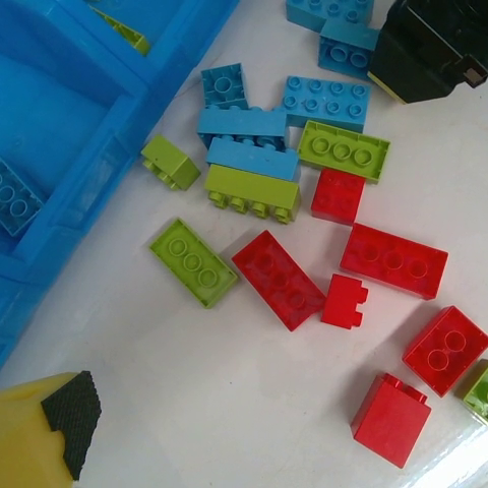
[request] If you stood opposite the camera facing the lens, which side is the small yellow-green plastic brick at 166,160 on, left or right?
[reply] right
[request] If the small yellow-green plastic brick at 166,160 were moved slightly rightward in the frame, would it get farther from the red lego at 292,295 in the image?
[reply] no
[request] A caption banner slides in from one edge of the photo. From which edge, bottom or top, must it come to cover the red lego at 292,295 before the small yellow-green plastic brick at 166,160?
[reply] bottom
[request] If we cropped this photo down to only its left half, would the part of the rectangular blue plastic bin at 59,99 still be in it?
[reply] yes
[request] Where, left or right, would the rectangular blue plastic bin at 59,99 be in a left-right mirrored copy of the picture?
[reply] right
